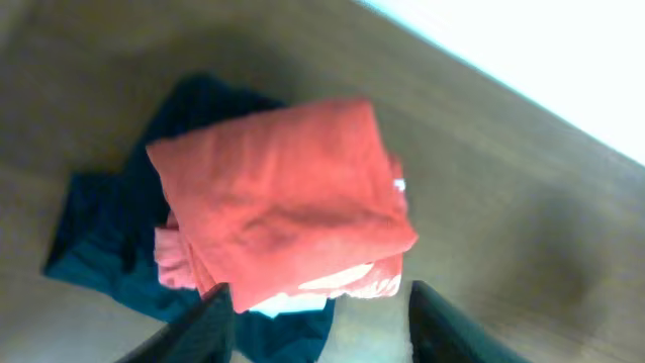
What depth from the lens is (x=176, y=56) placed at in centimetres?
43.0

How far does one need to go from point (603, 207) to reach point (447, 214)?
0.37 meters

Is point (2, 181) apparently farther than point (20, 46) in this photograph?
No

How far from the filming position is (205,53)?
17.41 inches

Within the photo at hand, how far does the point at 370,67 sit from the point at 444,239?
295 millimetres

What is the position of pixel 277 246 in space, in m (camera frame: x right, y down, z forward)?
(-0.041, 0.058, 0.296)

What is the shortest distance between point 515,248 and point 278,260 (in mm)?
453

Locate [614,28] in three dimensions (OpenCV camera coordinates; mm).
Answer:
(397, -208, 442)

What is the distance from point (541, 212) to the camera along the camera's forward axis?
0.59 m

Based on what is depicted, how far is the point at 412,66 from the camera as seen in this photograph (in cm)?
54.7

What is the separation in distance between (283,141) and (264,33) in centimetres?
23.6

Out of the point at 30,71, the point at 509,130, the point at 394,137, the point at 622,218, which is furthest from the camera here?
the point at 622,218

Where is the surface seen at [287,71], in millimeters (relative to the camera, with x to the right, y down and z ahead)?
(-50, -159, 475)

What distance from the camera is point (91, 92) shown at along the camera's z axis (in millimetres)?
391

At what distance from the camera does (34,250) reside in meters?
0.35

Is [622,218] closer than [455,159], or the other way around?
[455,159]

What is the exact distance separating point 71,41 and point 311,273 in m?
0.40

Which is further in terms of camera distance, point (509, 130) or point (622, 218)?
point (622, 218)

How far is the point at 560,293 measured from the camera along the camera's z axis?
0.57m

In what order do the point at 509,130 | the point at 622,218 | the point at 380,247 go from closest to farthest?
the point at 380,247 < the point at 509,130 < the point at 622,218

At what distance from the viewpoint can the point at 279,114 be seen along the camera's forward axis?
1.134 ft

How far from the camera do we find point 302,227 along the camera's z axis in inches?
12.20

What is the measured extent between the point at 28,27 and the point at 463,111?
61.7 centimetres
